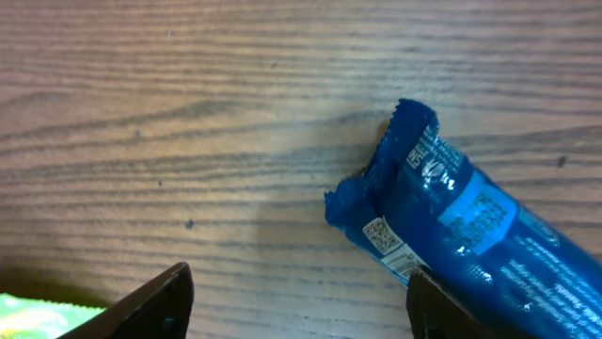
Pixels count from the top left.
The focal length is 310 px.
Is the long blue packet at (423, 211) rightward of where the gripper currently is?
=> Yes
Vertical misalignment, gripper frame, to the long blue packet at (423, 211): how much and which way in mm?
=> 22 mm up
